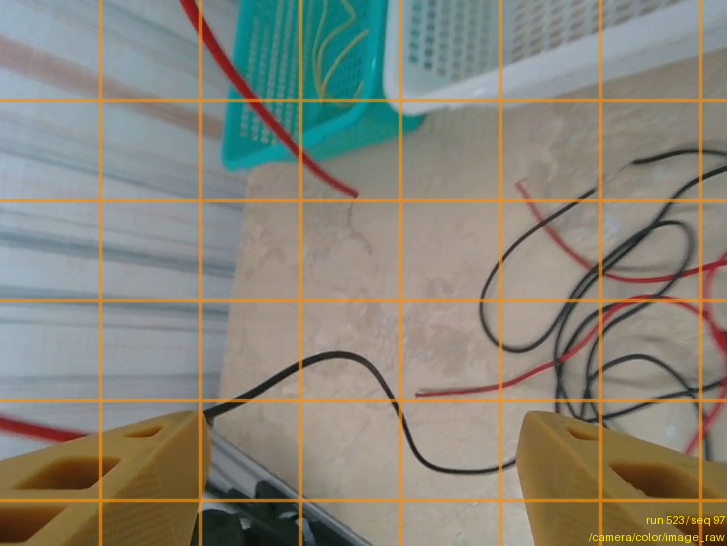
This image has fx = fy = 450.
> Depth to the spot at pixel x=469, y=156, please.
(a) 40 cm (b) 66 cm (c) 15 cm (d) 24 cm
(a) 40 cm
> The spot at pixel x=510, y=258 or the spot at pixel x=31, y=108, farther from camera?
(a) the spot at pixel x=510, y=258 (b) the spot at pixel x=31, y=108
(b) the spot at pixel x=31, y=108
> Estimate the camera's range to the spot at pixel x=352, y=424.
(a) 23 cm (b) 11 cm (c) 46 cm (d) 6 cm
(c) 46 cm
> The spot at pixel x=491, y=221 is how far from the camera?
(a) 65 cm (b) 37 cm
(b) 37 cm
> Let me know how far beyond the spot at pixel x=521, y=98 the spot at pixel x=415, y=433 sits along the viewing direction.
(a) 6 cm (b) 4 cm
(a) 6 cm
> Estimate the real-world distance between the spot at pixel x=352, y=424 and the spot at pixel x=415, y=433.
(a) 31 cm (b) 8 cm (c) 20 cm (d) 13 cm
(b) 8 cm
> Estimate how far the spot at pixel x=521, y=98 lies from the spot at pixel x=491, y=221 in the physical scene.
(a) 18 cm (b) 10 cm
(b) 10 cm
